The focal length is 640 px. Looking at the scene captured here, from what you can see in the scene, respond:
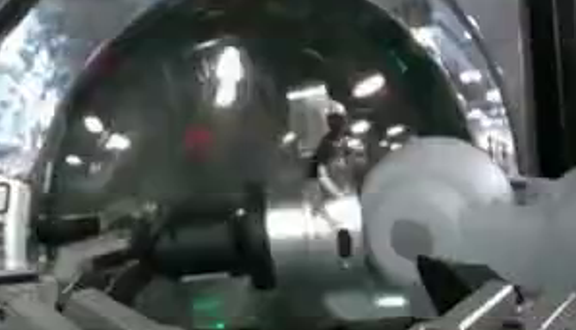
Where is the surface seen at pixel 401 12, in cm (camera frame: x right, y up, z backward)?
(11.0, 15.0, -62.3)

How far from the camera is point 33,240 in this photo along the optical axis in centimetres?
47.8

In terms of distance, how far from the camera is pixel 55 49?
49.8 centimetres

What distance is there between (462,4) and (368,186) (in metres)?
0.361

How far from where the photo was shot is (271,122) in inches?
23.62

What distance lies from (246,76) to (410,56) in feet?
0.553

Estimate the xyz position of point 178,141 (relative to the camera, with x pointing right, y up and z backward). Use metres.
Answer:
(-0.099, 0.021, -0.569)

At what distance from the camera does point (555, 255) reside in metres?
0.319

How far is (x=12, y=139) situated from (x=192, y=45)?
0.586 ft

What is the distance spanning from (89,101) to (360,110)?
262 mm

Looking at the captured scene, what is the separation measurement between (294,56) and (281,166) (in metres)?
0.107

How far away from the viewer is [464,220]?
1.189ft

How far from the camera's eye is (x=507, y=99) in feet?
2.268

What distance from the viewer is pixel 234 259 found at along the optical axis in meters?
0.388

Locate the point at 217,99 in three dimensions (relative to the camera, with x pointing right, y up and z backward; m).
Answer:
(-0.066, 0.061, -0.583)

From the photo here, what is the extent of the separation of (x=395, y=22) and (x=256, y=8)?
13.9cm

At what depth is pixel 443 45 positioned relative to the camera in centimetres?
64.4

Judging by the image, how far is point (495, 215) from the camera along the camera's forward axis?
0.351 meters
